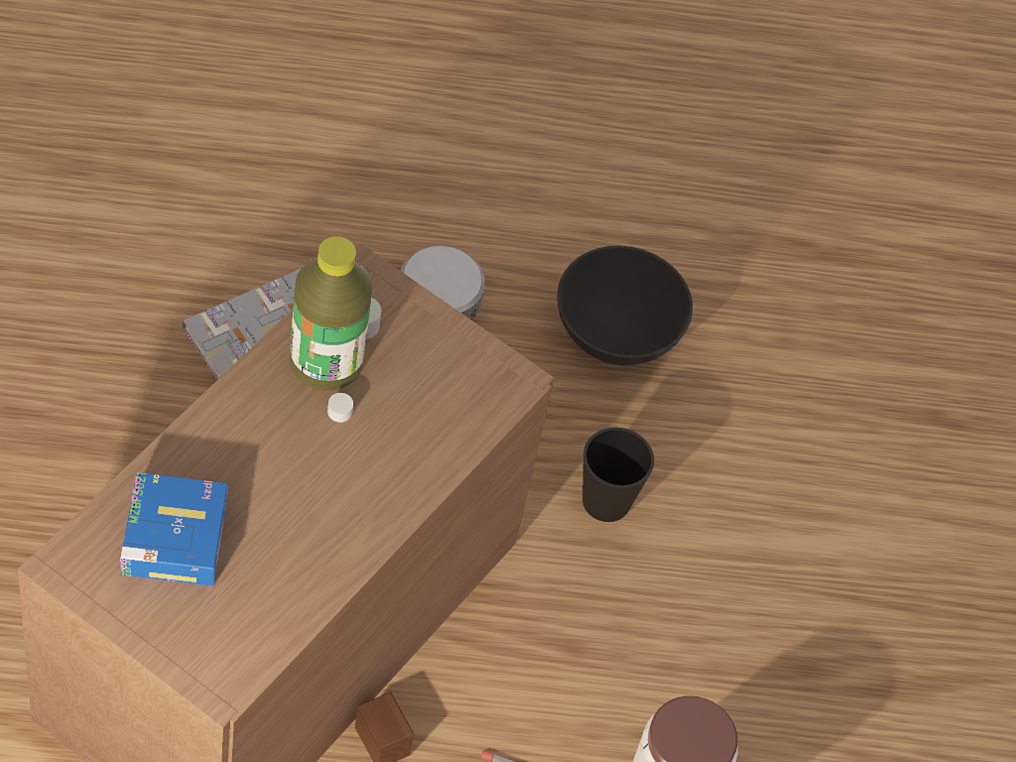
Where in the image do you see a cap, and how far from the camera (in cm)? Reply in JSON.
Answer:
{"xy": [340, 407], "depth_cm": 214.0}

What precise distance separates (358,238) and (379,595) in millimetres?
571

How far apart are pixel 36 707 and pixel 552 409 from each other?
588mm

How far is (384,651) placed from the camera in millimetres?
2242

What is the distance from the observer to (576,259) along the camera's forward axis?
2542 mm

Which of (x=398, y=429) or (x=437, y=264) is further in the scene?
(x=437, y=264)

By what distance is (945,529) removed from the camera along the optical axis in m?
2.479

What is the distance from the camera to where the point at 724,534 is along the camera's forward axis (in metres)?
2.448

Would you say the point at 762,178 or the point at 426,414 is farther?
the point at 762,178

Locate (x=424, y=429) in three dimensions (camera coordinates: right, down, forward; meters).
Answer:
(-0.070, 0.040, 2.153)

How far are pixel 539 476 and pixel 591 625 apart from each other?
16.5 cm

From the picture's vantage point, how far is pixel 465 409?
2.169 meters

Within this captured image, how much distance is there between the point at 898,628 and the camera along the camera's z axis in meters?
2.412

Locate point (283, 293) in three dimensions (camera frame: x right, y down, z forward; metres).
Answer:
(-0.222, -0.087, 2.527)

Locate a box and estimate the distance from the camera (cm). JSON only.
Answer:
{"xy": [174, 529], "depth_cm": 204.0}

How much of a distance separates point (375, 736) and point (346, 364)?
34.0cm

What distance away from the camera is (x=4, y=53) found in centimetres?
267.2

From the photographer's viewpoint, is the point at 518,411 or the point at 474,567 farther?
the point at 474,567

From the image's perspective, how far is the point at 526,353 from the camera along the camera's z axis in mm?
2537
